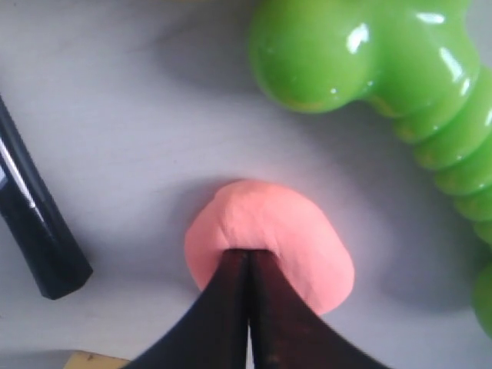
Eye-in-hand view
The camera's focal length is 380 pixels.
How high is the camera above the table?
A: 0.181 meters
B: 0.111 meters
B
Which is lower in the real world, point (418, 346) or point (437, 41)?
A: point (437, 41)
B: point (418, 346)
B
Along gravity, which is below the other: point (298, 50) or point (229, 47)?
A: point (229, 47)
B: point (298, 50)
A
